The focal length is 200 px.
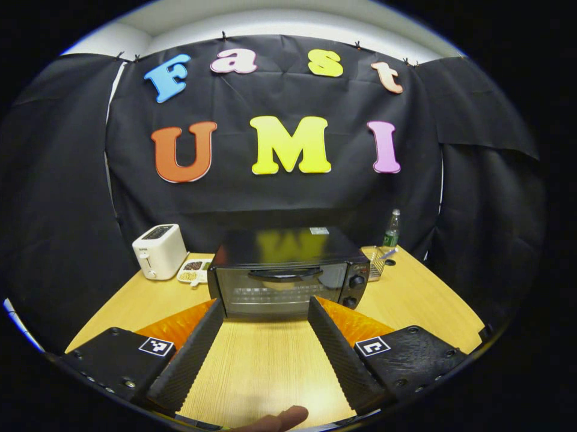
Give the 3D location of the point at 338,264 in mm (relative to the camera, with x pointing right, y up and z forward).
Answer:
(95, -102, 343)

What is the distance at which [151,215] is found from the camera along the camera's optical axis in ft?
2.289

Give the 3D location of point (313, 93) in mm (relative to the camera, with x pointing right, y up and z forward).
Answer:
(127, 612, 678)

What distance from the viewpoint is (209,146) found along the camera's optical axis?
2.225ft

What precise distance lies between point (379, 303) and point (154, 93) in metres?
1.266

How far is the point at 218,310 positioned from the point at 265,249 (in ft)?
0.899

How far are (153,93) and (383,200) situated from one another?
1233mm

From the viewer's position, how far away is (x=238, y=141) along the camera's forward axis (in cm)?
69.2

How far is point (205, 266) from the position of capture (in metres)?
0.587

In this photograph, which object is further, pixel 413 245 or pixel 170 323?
pixel 413 245

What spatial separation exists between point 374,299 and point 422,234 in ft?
2.250

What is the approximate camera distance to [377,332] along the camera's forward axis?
0.278 feet

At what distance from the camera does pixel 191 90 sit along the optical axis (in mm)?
591

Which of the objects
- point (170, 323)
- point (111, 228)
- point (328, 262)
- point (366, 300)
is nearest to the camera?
point (170, 323)

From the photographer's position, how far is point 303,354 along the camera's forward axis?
28.5 centimetres

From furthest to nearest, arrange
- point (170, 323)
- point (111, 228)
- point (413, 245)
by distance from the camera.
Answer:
point (413, 245) > point (111, 228) > point (170, 323)

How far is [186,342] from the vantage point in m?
0.070

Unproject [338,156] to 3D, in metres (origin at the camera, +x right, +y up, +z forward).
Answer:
(0.214, 0.285, 0.759)

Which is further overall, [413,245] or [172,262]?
[413,245]

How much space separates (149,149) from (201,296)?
71.9cm

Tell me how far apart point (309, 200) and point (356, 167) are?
265mm

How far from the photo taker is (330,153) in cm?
75.2
